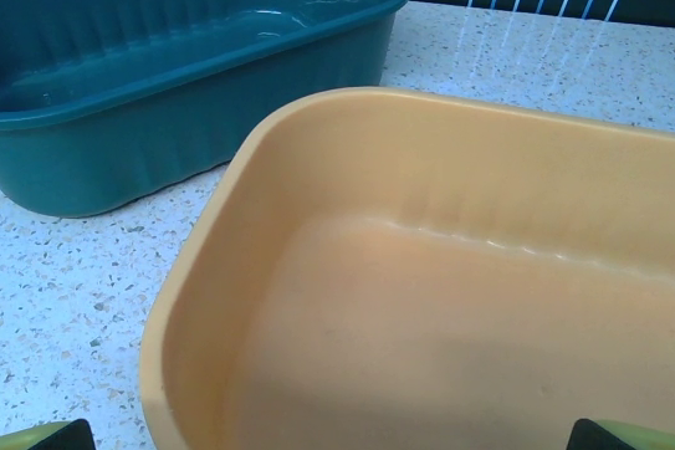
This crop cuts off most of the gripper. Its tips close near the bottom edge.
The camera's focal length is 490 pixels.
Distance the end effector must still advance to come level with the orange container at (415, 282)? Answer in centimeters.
12cm
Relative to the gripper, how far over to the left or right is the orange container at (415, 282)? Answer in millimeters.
Right: 38mm
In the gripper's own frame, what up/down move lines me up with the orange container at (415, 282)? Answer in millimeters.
Down: 27mm
